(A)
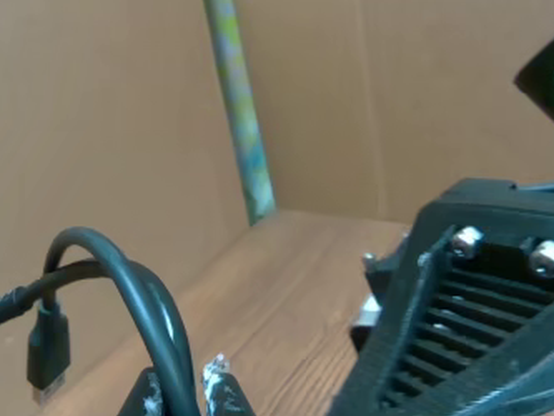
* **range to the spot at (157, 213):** 31 inches.
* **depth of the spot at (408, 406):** 4 inches.
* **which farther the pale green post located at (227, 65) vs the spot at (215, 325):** The pale green post located at (227, 65).
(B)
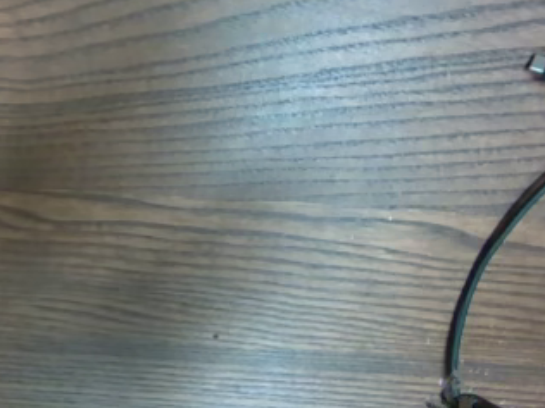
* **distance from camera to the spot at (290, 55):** 10 inches.
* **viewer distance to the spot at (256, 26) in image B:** 10 inches.
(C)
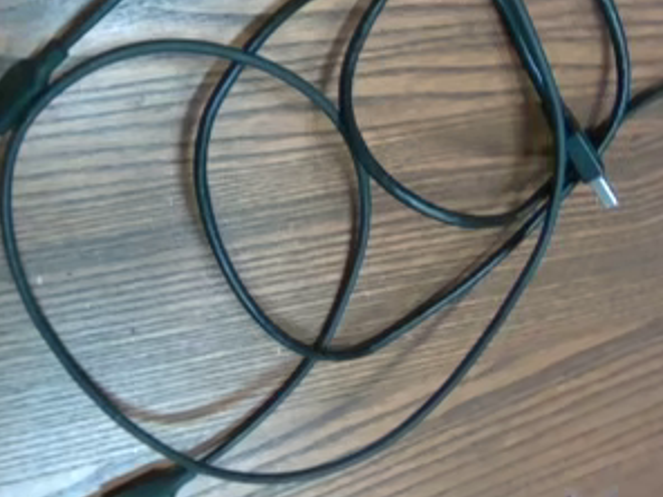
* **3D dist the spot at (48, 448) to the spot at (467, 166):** 8 inches.
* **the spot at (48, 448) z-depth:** 10 inches.
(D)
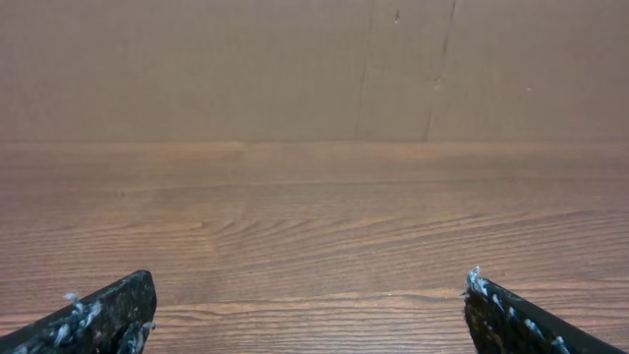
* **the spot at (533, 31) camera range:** 23 inches.
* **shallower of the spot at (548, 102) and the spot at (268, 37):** The spot at (268, 37).
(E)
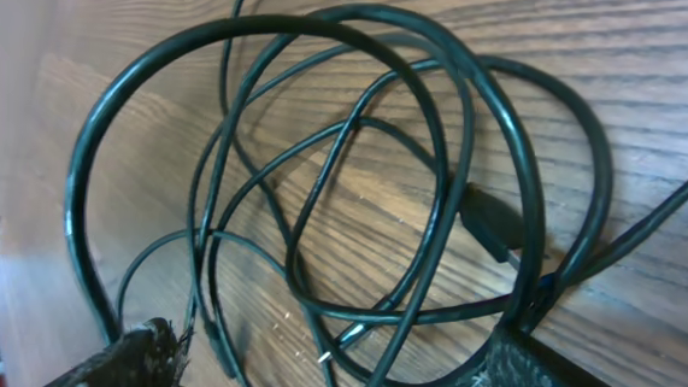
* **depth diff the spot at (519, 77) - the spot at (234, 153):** -4 inches.
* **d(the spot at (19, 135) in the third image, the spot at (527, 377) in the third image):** 10 inches.
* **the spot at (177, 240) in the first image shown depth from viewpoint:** 32 inches.
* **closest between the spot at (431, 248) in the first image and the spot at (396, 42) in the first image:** The spot at (431, 248) in the first image.
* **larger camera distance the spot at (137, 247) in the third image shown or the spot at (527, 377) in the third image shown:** The spot at (527, 377) in the third image shown.
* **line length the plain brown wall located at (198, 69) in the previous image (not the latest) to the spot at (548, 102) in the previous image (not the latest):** 27 inches.
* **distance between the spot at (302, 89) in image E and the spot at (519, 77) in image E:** 5 inches.
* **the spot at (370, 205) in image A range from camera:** 36 inches.
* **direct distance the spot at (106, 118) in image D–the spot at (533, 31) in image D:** 31 inches.
